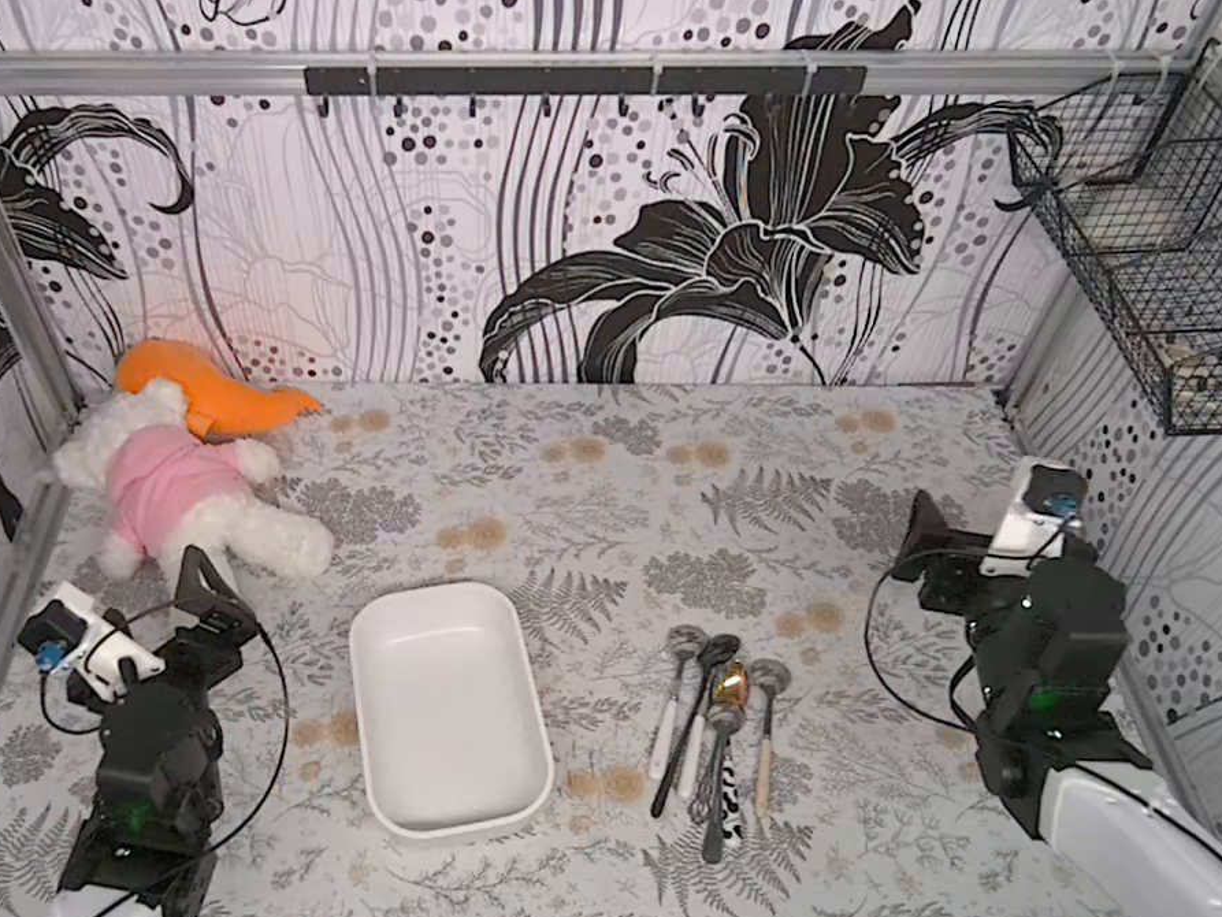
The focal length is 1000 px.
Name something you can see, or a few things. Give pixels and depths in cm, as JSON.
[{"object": "orange plush toy", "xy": [216, 400], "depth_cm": 117.4}, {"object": "black bar on rail", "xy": [361, 80], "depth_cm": 92.7}]
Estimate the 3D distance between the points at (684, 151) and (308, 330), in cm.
47.6
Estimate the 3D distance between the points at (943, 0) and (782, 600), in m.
0.589
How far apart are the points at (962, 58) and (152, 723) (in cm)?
92.1
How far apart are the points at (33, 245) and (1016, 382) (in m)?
1.171
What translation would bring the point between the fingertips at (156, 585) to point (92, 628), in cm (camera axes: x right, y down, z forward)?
-0.4, 1.8, -12.1
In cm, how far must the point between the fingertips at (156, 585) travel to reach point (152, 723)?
20.9
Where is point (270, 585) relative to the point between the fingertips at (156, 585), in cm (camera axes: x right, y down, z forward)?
3.6, 2.5, 25.3
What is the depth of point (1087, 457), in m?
1.146
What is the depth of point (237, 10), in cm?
91.3
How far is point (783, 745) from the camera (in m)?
0.939
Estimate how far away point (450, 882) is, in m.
0.866
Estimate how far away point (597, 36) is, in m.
0.937
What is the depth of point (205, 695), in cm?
75.1
